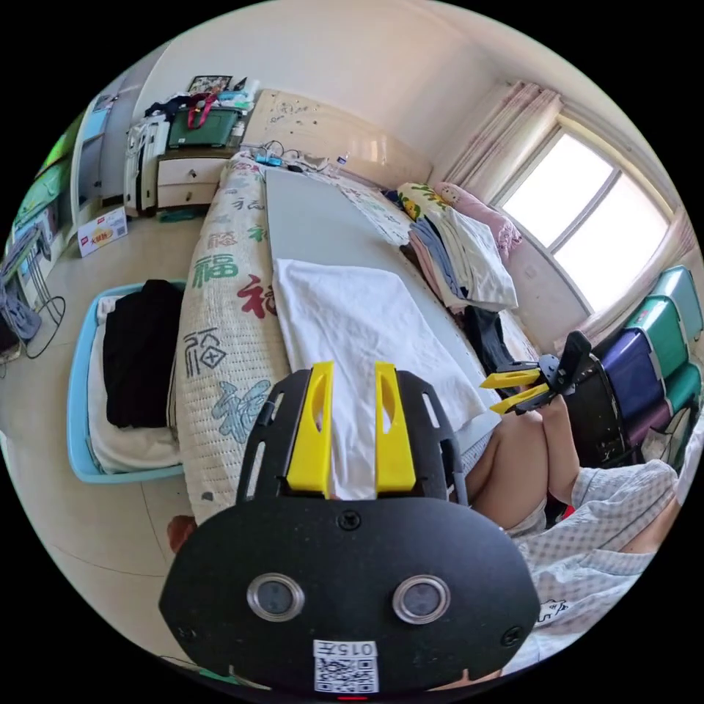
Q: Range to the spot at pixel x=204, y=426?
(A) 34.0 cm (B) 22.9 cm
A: B
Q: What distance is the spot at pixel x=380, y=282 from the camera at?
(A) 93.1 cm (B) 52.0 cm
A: B
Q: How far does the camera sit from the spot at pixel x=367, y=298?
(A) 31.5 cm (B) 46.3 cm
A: B
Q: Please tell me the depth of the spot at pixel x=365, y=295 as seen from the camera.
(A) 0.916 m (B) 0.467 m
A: B
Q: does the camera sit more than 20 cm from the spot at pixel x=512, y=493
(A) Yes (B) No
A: A
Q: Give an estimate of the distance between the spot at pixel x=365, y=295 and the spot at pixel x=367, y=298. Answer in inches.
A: 0.5 in
